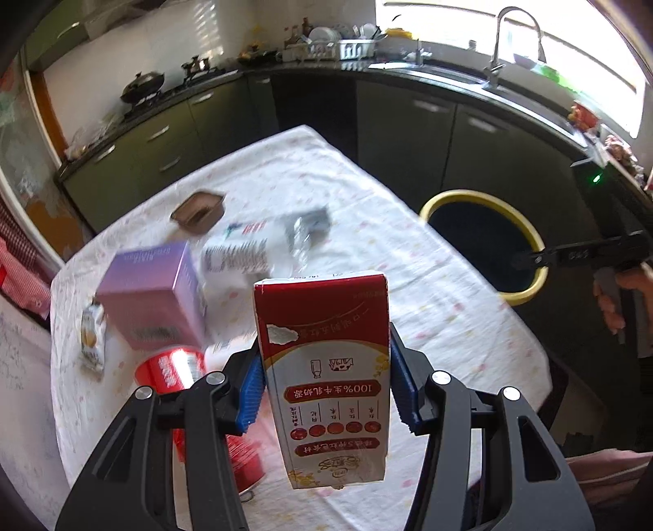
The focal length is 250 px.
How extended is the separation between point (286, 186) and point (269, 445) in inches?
12.85

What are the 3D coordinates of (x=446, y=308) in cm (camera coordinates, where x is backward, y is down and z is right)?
(-21.7, 3.7, 11.7)

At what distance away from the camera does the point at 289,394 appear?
92mm

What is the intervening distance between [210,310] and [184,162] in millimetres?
1413

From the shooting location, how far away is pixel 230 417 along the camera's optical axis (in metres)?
0.062

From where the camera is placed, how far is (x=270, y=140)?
1.370 ft

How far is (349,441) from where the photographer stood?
0.301ft

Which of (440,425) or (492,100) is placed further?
(492,100)

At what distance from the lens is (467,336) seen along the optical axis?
0.649 feet

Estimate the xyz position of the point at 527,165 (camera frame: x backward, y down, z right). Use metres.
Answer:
(-0.467, -0.279, 0.551)

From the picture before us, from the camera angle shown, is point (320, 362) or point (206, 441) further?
point (320, 362)

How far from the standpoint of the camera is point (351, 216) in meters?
0.302

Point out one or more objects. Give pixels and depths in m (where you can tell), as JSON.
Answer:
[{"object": "small snack packet", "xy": [91, 335]}, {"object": "yellow-rimmed trash bin", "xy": [527, 241], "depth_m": 0.331}, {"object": "red can", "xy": [171, 367], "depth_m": 0.132}, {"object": "white floral tablecloth", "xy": [327, 183], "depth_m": 0.351}, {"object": "brown tray", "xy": [200, 212], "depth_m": 0.300}, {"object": "purple box", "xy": [151, 293], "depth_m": 0.145}]

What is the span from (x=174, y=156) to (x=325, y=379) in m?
1.563

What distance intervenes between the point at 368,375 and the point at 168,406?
76mm

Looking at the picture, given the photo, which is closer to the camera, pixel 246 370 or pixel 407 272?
pixel 246 370

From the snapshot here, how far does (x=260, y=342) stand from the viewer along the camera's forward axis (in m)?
0.092

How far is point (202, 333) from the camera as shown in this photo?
0.201 metres
